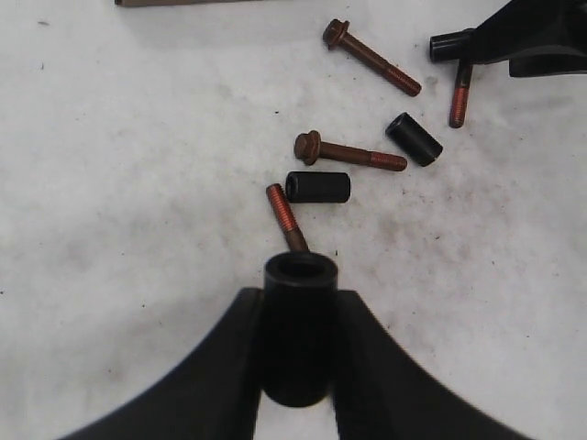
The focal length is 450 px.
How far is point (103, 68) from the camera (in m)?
0.24
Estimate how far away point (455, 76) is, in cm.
32.6
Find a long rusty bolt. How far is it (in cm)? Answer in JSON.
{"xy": [337, 36], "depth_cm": 28.3}
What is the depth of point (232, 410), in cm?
6.6
